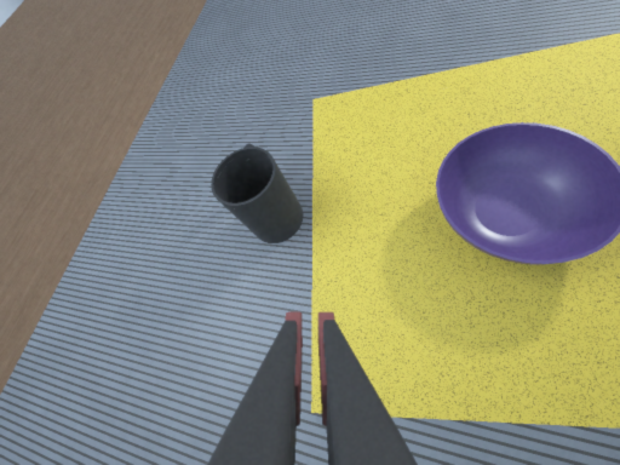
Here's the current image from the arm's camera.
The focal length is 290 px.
- additional distance pixel (234, 34) beyond pixel (509, 415): 38.6cm
- camera range to pixel (449, 47): 46.5cm
- measured distance the bowl at (530, 193) to the mug at (247, 181): 34.3cm
- the mug at (247, 181) depth: 38.3cm
- real distance pixel (509, 415) to pixel (422, 354): 8.5cm
- the bowl at (530, 193) camera range: 33.4cm
- farther target (pixel (574, 230), pixel (296, 18)): pixel (296, 18)
